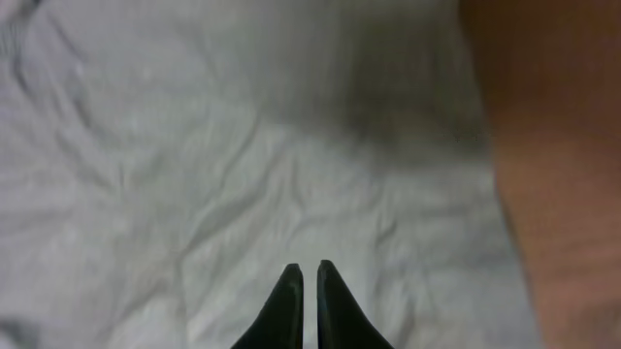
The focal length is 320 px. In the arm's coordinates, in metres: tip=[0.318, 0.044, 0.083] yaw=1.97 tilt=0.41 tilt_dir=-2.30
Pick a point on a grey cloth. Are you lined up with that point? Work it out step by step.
Grey cloth: pixel (243, 136)
Going straight down, the gripper lands at: (337, 222)
Offset right in the picture ~ -0.059 m
Offset up in the picture ~ 0.052 m
Picture right, in the arm's axes = (cos(yaw), sin(yaw)) = (cos(1.97), sin(1.97)) = (-0.389, 0.921)
Picture up, in the arm's axes = (-sin(yaw), cos(yaw)) = (-0.921, -0.389)
Move = offset right * picture right + offset up * picture up = -0.059 * (-0.389, 0.921) + 0.052 * (-0.921, -0.389) = (-0.025, -0.075) m
Goal = tip + move = (0.318, 0.044) + (-0.025, -0.075) = (0.293, -0.031) m
Distance to move = sqrt((-0.025)**2 + (-0.075)**2) = 0.079 m
Lined up (within 0.02 m)? 0.079 >= 0.02, so no
